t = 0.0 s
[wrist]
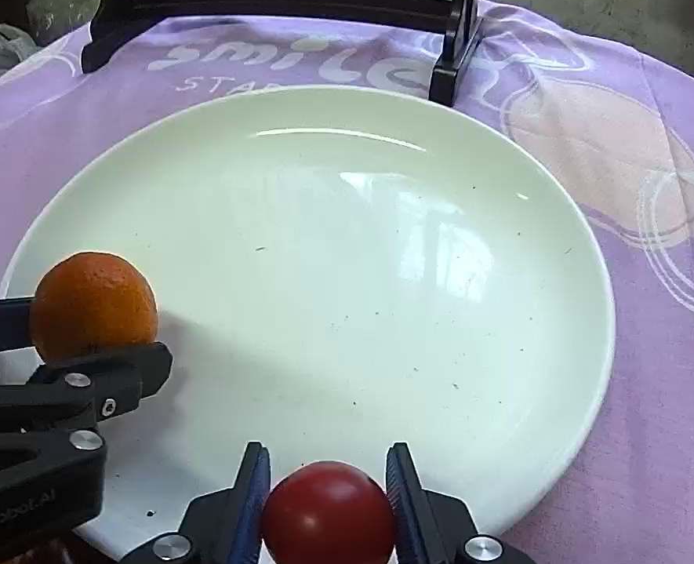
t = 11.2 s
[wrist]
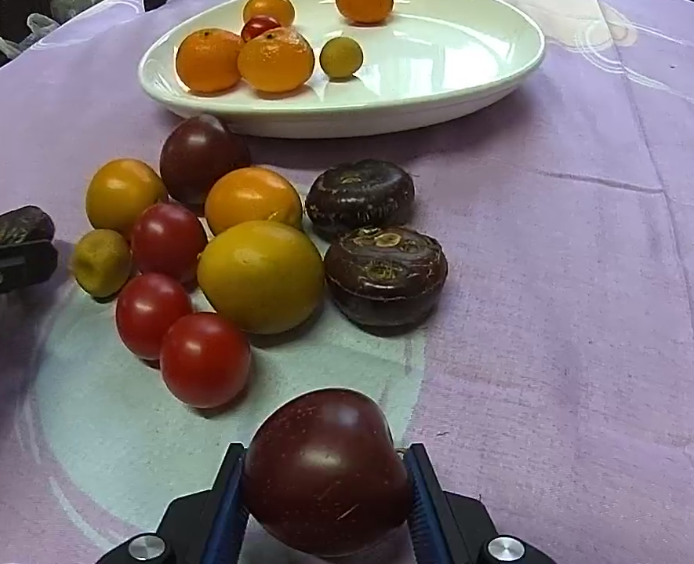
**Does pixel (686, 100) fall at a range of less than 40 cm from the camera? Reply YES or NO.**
YES

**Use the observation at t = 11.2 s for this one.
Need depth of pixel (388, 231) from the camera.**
17.1 cm

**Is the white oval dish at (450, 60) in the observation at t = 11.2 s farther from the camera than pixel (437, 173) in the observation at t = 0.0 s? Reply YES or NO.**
YES

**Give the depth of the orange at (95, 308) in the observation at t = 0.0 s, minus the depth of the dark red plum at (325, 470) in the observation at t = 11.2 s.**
5.1 cm

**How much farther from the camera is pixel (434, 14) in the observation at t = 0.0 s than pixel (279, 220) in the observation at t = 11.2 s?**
16.6 cm

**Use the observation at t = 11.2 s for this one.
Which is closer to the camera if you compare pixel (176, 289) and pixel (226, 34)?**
pixel (176, 289)

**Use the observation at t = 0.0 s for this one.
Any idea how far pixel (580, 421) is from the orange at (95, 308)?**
15.8 cm

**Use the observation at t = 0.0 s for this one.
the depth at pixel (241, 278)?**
20.9 cm

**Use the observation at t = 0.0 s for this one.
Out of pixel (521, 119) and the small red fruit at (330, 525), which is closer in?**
the small red fruit at (330, 525)

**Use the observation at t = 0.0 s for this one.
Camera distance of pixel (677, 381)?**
17.6 cm

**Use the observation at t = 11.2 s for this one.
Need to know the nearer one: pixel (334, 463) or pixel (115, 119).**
pixel (334, 463)

